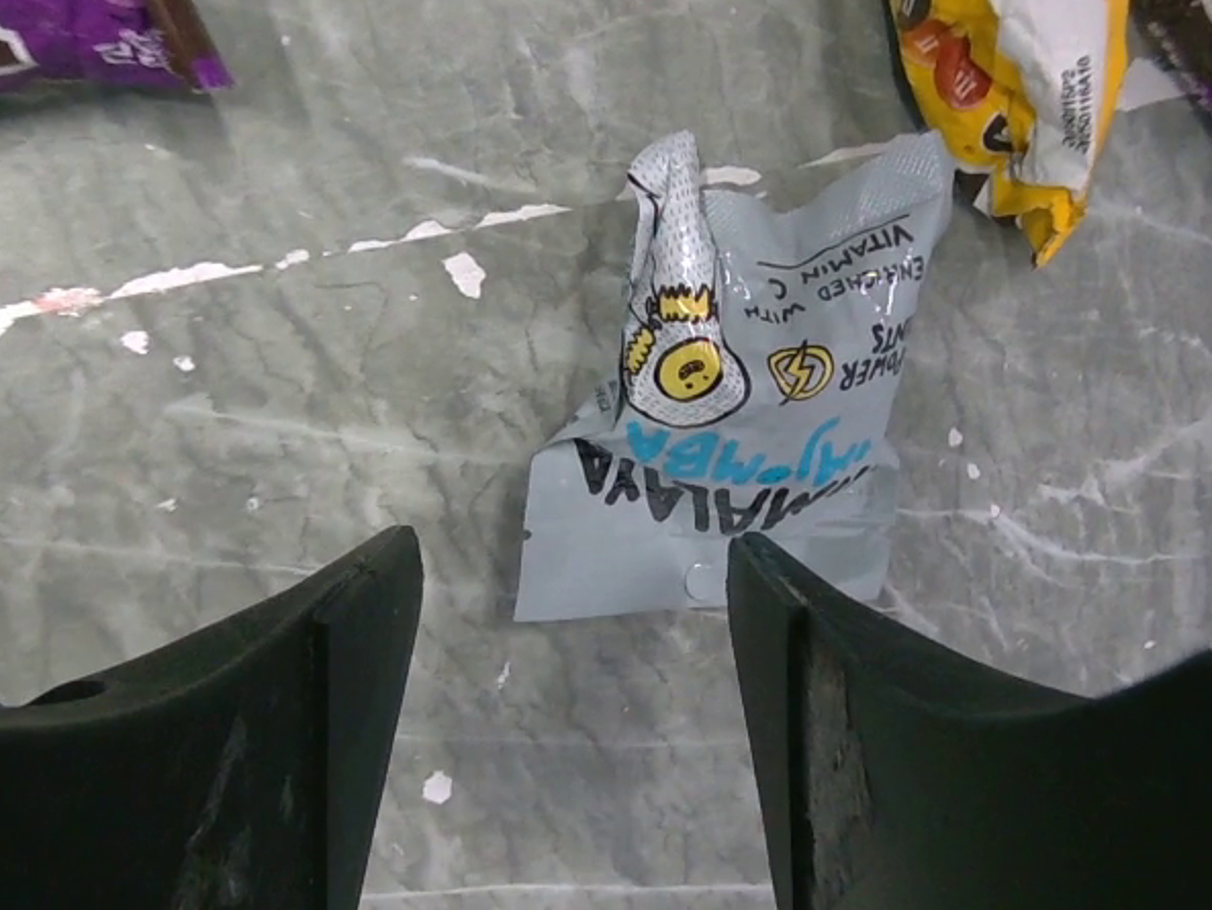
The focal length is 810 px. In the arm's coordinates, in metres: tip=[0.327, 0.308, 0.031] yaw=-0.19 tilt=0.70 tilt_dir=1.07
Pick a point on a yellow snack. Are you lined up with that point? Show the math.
Yellow snack: pixel (1012, 43)
Going straight down, the gripper lands at: (576, 522)
Offset right in the picture: about 0.071 m
Offset up in the picture: about 0.087 m
Picture right, in the arm's axes = (cos(yaw), sin(yaw)) = (cos(-0.19), sin(-0.19)) = (0.982, -0.189)
Picture up, in the arm's axes = (-sin(yaw), cos(yaw)) = (0.189, 0.982)
Move = offset right * picture right + offset up * picture up = 0.071 * (0.982, -0.189) + 0.087 * (0.189, 0.982) = (0.086, 0.072) m
Goal = tip + move = (0.327, 0.308) + (0.086, 0.072) = (0.413, 0.380) m
Distance to move = sqrt(0.086^2 + 0.072^2) = 0.112 m
Lined up (within 0.02 m)? 0.112 >= 0.02, so no
